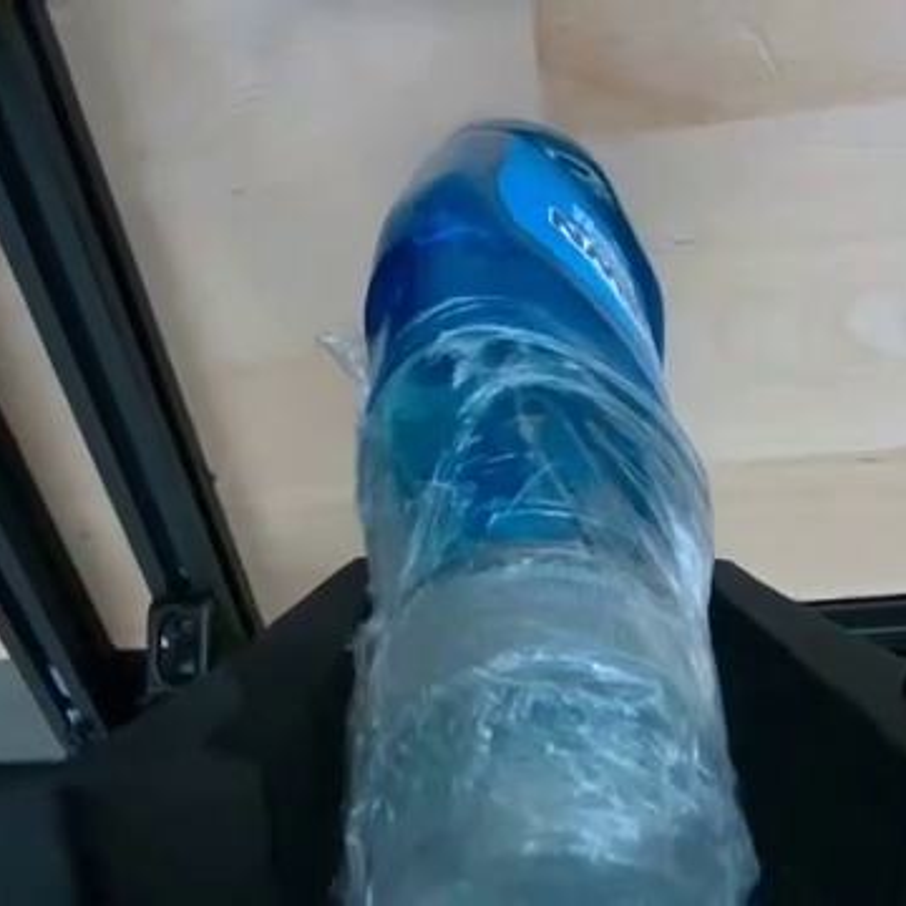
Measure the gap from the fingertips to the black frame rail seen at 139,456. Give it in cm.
14.9
